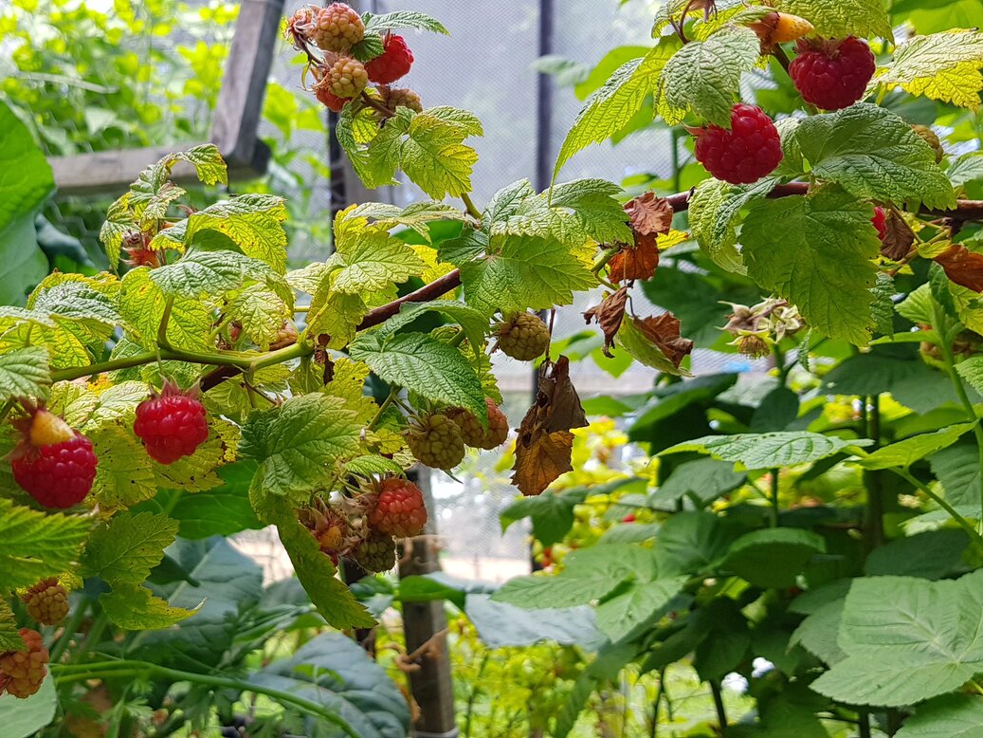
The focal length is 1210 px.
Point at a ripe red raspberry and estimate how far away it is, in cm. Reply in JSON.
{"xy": [53, 460], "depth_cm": 28.5}
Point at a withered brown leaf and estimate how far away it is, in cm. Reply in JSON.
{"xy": [547, 430], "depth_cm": 34.9}
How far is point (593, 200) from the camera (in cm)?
33.0
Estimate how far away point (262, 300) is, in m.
0.331
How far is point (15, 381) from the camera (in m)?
0.273
